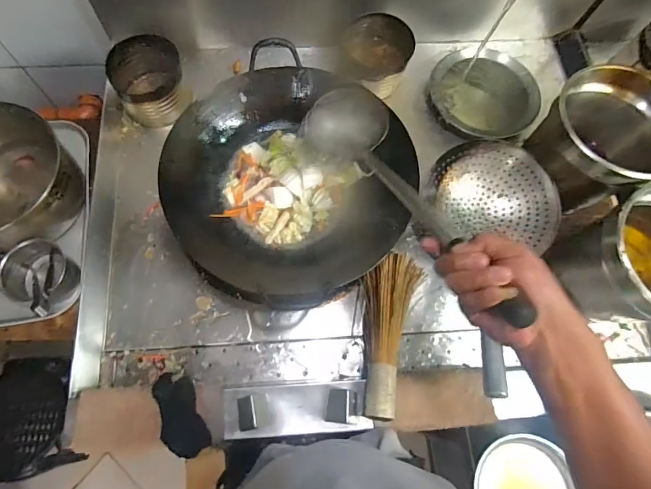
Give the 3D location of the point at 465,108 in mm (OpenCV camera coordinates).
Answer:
(313, -310, 912)

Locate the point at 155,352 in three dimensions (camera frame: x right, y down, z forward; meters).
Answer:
(-0.321, 0.200, 0.727)

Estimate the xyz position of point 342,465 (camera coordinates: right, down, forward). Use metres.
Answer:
(0.014, 0.212, 0.392)

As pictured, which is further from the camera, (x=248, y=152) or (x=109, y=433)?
(x=109, y=433)

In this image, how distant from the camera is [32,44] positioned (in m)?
1.034

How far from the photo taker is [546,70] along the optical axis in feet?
3.423

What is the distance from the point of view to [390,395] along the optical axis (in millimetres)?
676

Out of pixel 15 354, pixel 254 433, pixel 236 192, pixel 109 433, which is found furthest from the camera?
pixel 109 433

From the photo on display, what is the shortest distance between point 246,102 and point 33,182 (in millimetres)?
502

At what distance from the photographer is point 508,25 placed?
3.333ft

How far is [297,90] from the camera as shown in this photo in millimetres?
774

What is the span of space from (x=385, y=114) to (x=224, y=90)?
12.04 inches

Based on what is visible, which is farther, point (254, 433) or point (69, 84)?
point (69, 84)

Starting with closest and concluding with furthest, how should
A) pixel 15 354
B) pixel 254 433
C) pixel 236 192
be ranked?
1. pixel 254 433
2. pixel 236 192
3. pixel 15 354

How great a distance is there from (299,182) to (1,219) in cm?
63.4

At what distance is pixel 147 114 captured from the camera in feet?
2.774

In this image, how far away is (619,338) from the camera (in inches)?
32.62

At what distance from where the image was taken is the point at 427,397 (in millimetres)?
706

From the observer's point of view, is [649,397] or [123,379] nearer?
[123,379]

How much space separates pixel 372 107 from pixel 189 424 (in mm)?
620

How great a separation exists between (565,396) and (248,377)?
0.524 m

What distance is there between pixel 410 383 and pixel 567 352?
374 millimetres

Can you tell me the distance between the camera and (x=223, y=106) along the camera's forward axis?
739 mm
